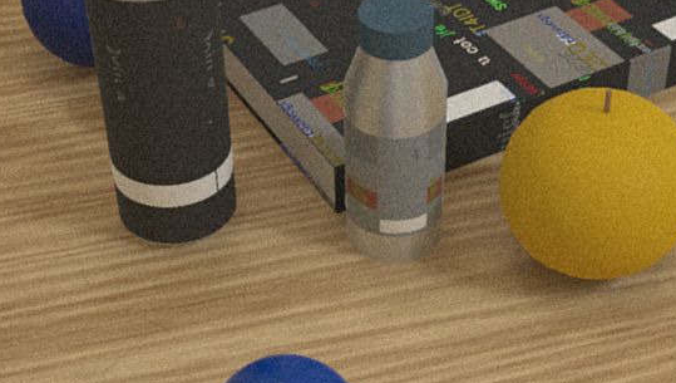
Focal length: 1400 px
Let me know the depth of the can @ x=162, y=82. (Unit: mm) Answer: 556 millimeters
Which is at a greater distance from the camera, the bottle @ x=394, y=131 or the book @ x=497, y=21? Answer: The book
camera to the point at x=554, y=134 distance pls
(Unit: mm) Answer: 560 millimeters
Depth to the point at x=501, y=231, please. (Unit: mm) Answer: 621 millimeters
If I drew a straight line from the book @ x=497, y=21 to the point at x=554, y=134, how long would it be in mm? Answer: 154 millimeters
what is distance between the can @ x=162, y=82 and the point at x=501, y=231
(Unit: mm) Answer: 168 millimeters
